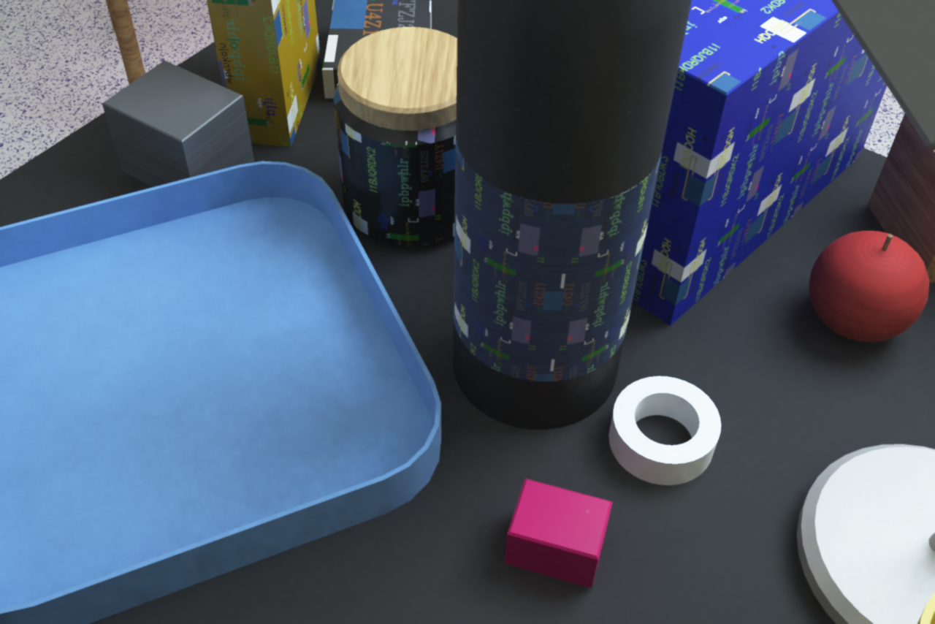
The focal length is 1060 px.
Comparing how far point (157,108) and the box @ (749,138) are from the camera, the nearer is the box @ (749,138).
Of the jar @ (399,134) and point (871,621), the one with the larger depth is the jar @ (399,134).
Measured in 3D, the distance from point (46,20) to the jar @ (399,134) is 66.3 in.
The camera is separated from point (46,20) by 78.5 in.
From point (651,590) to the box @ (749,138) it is 8.7 in.
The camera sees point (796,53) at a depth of 19.9 in.
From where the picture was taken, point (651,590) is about 19.0 in away.
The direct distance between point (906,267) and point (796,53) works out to 5.1 in.
